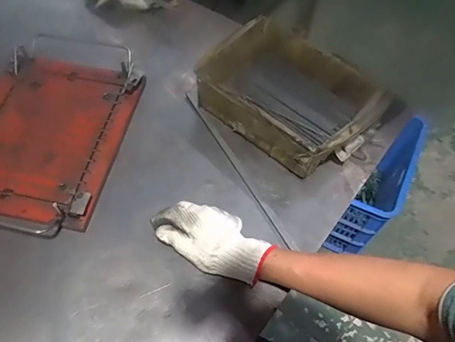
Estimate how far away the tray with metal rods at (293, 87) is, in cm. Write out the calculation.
Endpoints: (217, 45), (352, 140)
Actual size ≈ 26.0 cm
Size in the image = √((352 − 217)² + (140 − 45)²) = 165 px
Focal length ≈ 380 px
Distance from the camera = focal length × actual size ÷ size in the image = 380 × 26.0 ÷ 165 = 59.9 cm
